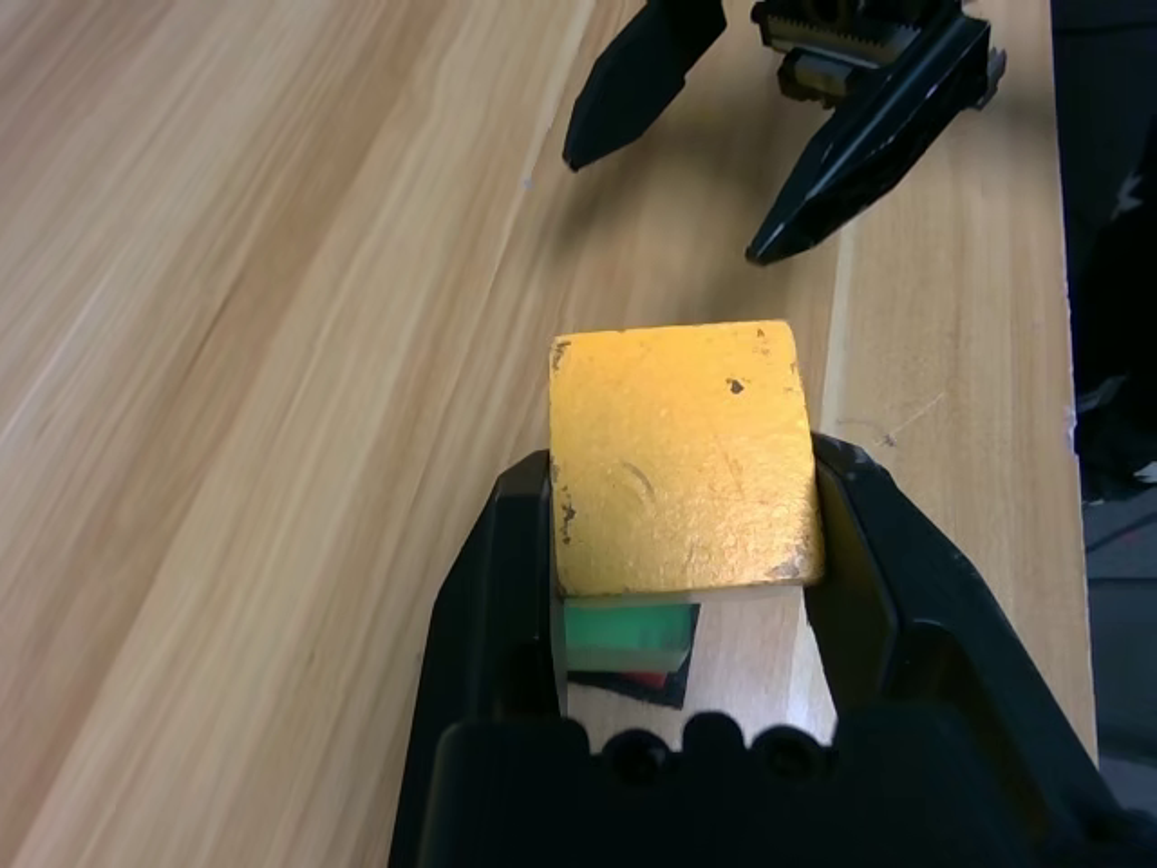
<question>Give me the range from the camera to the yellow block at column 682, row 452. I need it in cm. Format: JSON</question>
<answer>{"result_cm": 11.1}</answer>
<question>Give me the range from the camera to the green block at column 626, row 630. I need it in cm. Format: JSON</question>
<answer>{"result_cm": 15.5}</answer>
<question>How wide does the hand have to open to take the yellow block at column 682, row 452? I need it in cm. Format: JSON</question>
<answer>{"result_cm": 4.1}</answer>
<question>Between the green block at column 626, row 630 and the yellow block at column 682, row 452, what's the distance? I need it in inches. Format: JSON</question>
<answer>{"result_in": 2.3}</answer>
